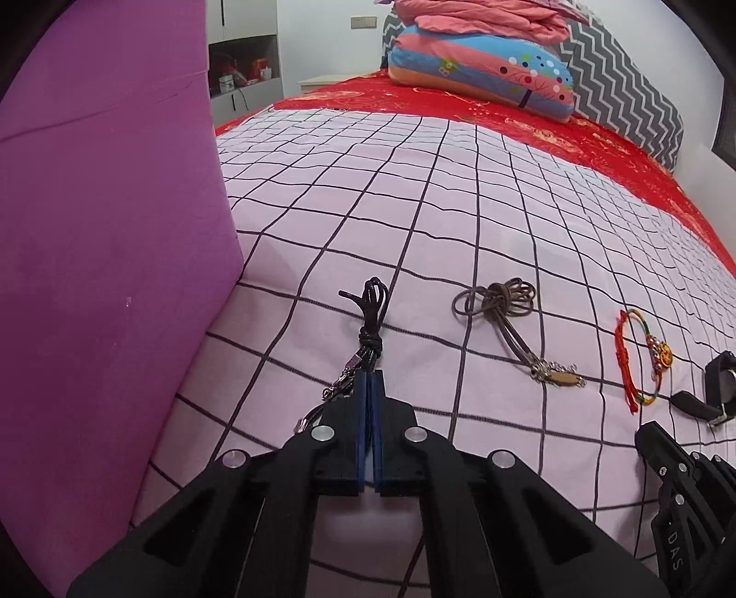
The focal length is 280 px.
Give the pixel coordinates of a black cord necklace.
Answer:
(368, 331)

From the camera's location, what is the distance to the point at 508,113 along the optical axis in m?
0.589

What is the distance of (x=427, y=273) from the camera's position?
0.538 feet

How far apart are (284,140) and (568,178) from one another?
0.404 m

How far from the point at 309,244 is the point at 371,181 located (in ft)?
0.327

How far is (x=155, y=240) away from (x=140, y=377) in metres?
0.056

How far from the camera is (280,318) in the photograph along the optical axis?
14.4cm

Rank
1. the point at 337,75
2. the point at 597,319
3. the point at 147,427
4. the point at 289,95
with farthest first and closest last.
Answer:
the point at 289,95 → the point at 337,75 → the point at 597,319 → the point at 147,427

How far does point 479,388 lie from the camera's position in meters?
0.122

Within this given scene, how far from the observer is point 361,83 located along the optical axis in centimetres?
76.3

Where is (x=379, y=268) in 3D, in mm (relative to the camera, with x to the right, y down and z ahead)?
(7, -23, 164)

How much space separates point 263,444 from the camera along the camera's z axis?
0.341 ft

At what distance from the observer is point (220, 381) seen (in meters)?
0.121

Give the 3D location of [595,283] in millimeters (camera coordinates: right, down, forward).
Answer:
(179, -19, 169)

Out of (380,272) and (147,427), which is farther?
(380,272)

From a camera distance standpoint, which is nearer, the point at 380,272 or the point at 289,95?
the point at 380,272

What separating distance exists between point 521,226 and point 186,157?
0.235 m

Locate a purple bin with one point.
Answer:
(106, 230)

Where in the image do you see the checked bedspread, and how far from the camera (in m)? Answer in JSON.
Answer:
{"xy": [460, 207], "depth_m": 0.212}

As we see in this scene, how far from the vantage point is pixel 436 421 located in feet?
0.369
